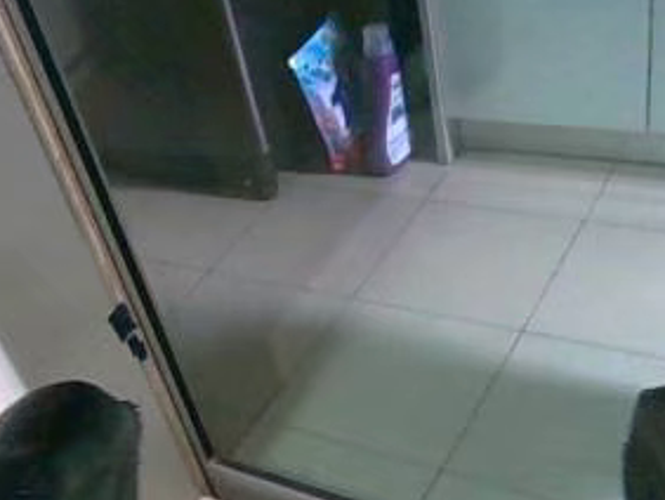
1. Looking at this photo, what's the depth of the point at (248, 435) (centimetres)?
Approximately 113.4 centimetres.
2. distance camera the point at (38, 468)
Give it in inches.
Approximately 3.0 inches.
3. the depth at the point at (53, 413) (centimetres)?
Approximately 8.7 centimetres.
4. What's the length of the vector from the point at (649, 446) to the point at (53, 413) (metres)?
Approximately 0.060 metres.
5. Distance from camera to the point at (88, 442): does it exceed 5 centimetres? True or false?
True.
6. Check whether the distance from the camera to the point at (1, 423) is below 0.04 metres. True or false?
False.
